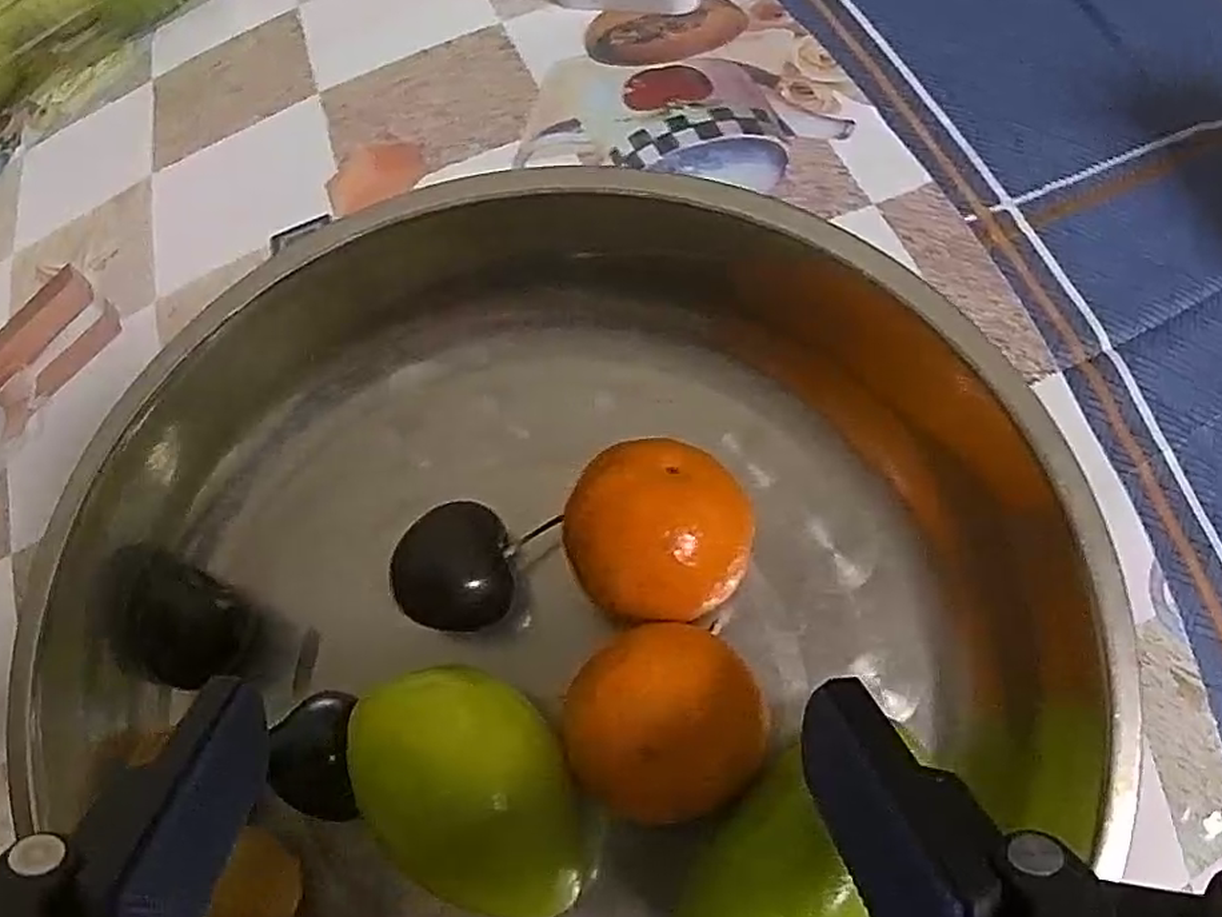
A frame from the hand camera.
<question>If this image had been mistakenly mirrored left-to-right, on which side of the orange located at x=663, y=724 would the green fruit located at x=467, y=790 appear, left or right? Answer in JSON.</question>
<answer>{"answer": "right"}</answer>
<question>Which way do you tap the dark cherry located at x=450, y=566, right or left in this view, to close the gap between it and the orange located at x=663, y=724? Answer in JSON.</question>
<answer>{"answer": "right"}</answer>
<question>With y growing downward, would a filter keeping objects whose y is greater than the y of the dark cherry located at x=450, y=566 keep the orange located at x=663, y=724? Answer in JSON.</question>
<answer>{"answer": "yes"}</answer>
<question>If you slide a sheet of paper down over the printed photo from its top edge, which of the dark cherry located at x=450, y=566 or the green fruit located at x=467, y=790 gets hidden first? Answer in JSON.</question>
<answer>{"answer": "the dark cherry"}</answer>
